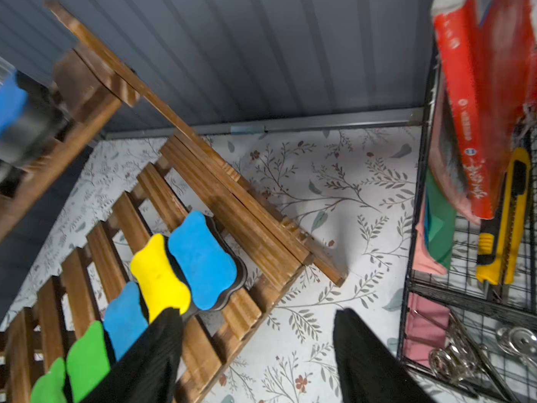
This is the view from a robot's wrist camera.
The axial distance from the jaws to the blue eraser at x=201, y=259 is 8 centimeters.
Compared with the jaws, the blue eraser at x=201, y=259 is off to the left.
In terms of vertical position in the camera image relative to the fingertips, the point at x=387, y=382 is further down.
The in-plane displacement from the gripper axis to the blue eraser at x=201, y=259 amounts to 5 centimeters left and 5 centimeters down.
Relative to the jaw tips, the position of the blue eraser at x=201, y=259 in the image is higher.
